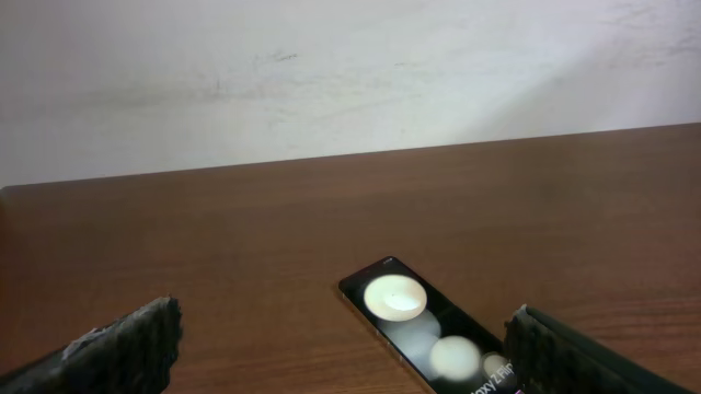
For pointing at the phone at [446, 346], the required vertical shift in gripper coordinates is down.
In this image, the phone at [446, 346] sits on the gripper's right.
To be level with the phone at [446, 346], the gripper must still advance 12.4 cm.
